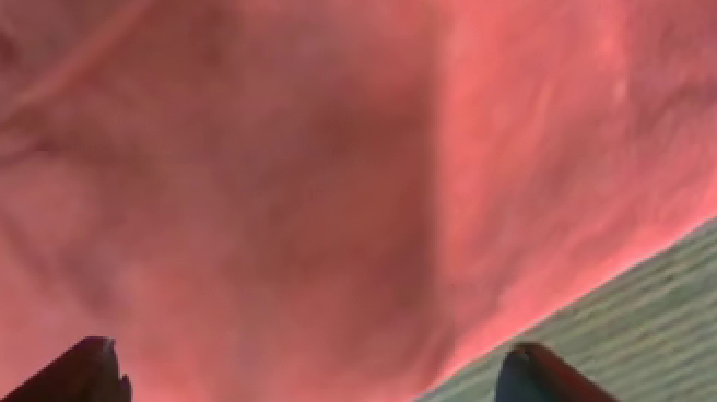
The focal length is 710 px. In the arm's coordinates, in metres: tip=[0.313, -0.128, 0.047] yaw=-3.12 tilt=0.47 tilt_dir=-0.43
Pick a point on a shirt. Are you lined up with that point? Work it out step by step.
Shirt: pixel (269, 53)
Going straight down, the gripper lands at: (426, 229)
Error right in the picture ≈ -0.035 m
Error up in the picture ≈ 0.034 m
Picture right, in the arm's axes = (cos(yaw), sin(yaw)) = (cos(-3.12), sin(-3.12)) = (-1.000, -0.022)
Picture up, in the arm's axes = (-sin(yaw), cos(yaw)) = (0.022, -1.000)
Move = error right × picture right + error up × picture up = -0.035 × (-1.000, -0.022) + 0.034 × (0.022, -1.000) = (0.036, -0.033) m
New position = tip + move = (0.313, -0.128) + (0.036, -0.033) = (0.349, -0.161) m
Distance to move = √(0.036² + (-0.033)²) = 0.049 m
Lined up (within 0.02 m)? 0.049 ≥ 0.02, so no
